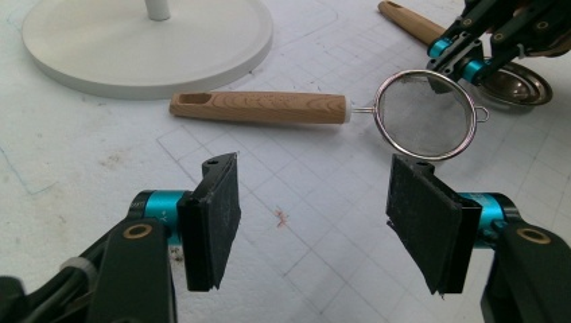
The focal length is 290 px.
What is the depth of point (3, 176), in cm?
16.1
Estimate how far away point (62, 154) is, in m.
0.175
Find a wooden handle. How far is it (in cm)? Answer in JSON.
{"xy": [256, 106], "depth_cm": 19.7}
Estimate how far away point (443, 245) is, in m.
0.072
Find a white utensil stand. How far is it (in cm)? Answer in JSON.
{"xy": [120, 49], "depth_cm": 23.0}
